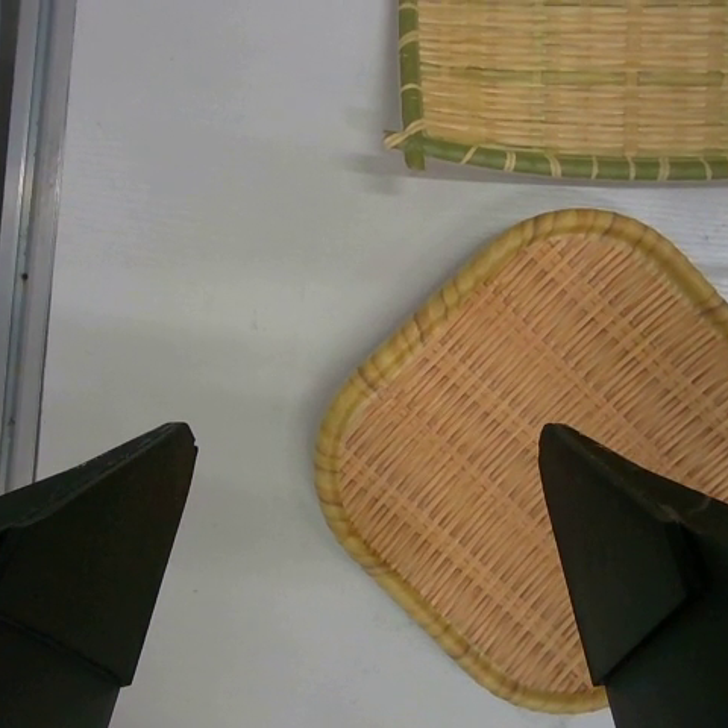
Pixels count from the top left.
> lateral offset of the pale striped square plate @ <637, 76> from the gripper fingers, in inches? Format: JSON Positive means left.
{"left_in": -4.5}
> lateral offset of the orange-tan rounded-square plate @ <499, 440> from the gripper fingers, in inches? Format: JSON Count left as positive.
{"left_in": -2.2}
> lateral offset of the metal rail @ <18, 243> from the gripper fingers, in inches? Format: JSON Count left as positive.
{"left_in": 8.2}
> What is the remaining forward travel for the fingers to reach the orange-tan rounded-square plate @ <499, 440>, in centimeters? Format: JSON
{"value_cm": 6.9}
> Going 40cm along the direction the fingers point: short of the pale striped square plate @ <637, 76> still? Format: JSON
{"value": false}
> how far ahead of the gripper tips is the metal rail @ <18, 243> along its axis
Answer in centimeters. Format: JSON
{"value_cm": 18.8}
